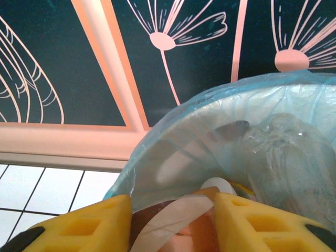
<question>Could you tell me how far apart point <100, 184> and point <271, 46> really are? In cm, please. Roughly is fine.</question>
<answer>39 centimetres.</answer>
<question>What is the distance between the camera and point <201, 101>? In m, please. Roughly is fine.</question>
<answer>0.14 metres.</answer>
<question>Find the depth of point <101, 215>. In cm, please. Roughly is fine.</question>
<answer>7 centimetres.</answer>
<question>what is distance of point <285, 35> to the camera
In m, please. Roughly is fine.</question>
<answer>0.21 metres.</answer>
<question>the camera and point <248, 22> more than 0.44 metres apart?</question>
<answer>No.</answer>
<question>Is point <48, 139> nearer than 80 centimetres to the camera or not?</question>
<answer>Yes.</answer>
